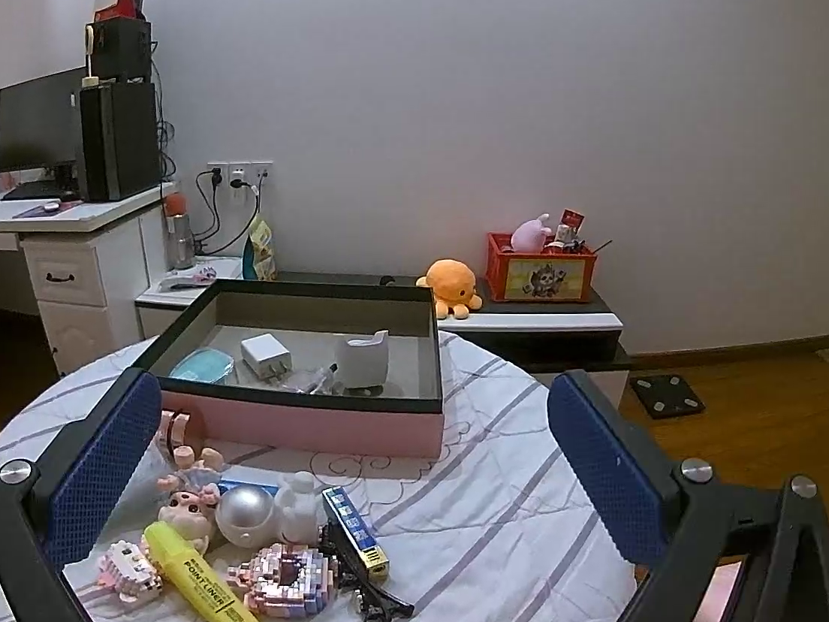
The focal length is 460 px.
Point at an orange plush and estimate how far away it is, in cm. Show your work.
Location: (454, 285)
Endpoints: (434, 262), (468, 315)
Span in pixels = √((468 - 434)² + (315 - 262)²) = 63 px
Real span ≈ 18.0 cm
Distance from the camera = focal length × real span / span in pixels = 460 × 18.0 / 63 = 131.4 cm
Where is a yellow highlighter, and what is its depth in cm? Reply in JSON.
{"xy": [182, 566], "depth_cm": 21.2}
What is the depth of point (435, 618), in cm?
20.2
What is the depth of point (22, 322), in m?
1.982
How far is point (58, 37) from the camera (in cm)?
150.3
